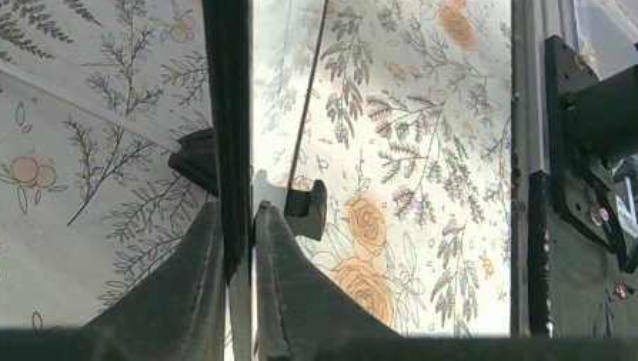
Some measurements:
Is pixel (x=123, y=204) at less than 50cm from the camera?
yes
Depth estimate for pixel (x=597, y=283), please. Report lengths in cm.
44.8cm
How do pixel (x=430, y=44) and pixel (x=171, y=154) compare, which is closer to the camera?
pixel (x=171, y=154)
